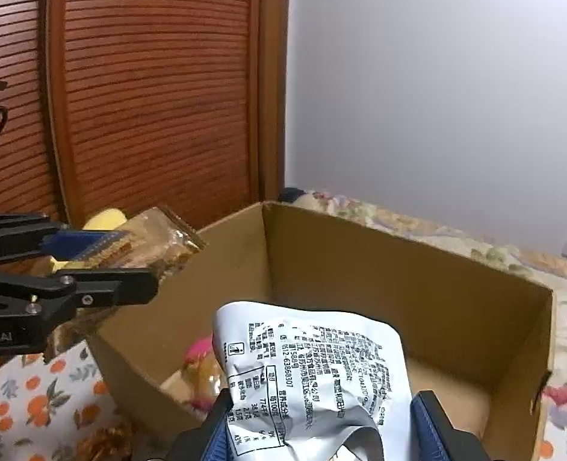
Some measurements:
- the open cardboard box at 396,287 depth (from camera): 0.33 m
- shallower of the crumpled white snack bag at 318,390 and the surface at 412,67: the crumpled white snack bag at 318,390
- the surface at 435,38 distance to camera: 1.62 m
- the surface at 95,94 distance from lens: 0.76 m
